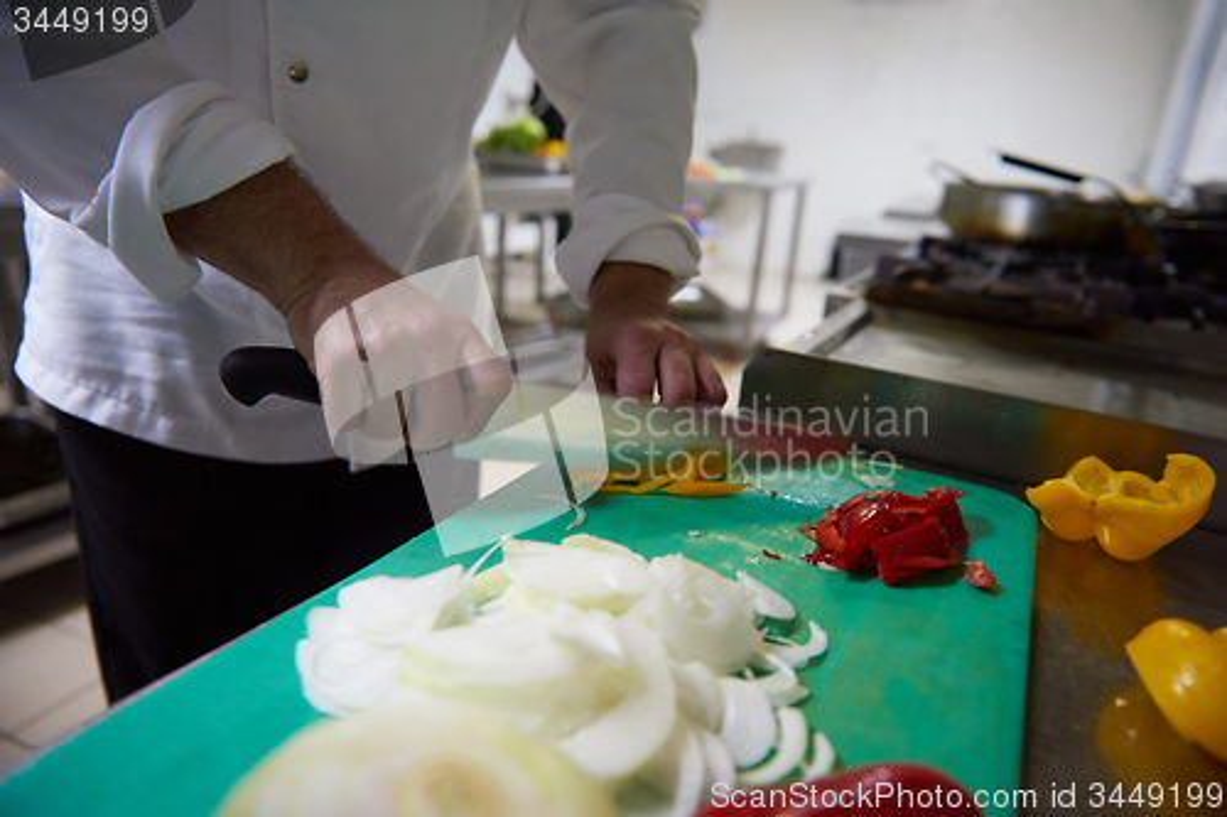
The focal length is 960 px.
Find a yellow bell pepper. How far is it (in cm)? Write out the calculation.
Pixel: (1125, 504)
Endpoints: (1031, 504), (1208, 499)
Apparent span = √((1208 - 1031)² + (504 - 499)²) = 177 px
Physical span ≈ 9.1 cm
Distance from the camera = focal length × physical span / apparent span = 960 × 9.1 / 177 = 49.4 cm
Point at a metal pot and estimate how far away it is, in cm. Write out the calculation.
Pixel: (1041, 214)
Endpoints: (943, 197), (1154, 239)
Apparent span = √((1154 - 943)² + (239 - 197)²) = 215 px
Physical span ≈ 25.9 cm
Distance from the camera = focal length × physical span / apparent span = 960 × 25.9 / 215 = 115.6 cm
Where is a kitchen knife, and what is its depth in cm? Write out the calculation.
Pixel: (573, 425)
Endpoints: (219, 371), (842, 450)
Apparent span = √((842 - 219)² + (450 - 371)²) = 628 px
Physical span ≈ 38.3 cm
Distance from the camera = focal length × physical span / apparent span = 960 × 38.3 / 628 = 58.5 cm
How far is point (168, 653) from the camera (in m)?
0.65
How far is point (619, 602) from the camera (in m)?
0.42
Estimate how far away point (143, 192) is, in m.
0.42
